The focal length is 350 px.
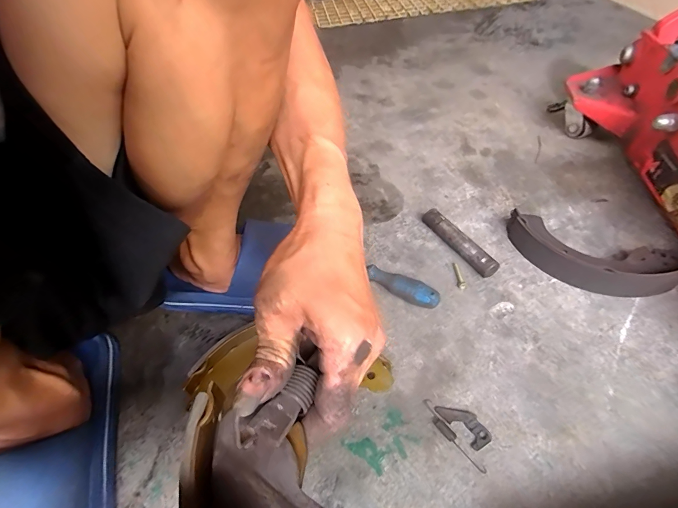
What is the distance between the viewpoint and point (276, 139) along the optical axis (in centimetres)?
27.9

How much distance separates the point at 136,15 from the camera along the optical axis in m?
0.145

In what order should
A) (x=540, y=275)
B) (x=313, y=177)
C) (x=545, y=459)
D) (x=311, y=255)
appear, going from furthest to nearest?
(x=540, y=275), (x=545, y=459), (x=313, y=177), (x=311, y=255)

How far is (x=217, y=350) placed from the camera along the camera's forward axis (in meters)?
0.386

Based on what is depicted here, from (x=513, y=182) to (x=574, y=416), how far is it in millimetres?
361

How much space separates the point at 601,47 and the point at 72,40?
3.585ft

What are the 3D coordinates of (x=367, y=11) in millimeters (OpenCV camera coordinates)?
(97, -824, 1201)

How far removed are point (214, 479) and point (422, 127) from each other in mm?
682

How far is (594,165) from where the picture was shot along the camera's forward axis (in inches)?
23.19

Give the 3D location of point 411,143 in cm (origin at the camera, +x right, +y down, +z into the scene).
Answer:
(13.7, -20.9, 67.0)

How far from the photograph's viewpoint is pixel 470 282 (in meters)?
0.458

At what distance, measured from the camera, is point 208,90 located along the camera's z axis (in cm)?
17.8

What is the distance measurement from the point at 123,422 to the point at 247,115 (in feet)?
1.157

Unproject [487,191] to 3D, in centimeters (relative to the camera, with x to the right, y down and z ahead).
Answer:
(23.8, -10.0, 56.7)

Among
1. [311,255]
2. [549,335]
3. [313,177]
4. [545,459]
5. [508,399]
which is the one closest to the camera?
[311,255]

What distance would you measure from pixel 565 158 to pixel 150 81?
25.86 inches

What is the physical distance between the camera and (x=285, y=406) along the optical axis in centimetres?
19.3

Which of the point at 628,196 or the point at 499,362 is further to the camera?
the point at 628,196

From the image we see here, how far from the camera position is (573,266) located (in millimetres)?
423

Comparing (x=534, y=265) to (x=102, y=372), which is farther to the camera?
(x=534, y=265)

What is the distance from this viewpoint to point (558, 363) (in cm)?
38.2

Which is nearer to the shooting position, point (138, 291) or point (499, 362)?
point (138, 291)

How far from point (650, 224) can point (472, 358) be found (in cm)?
34.7
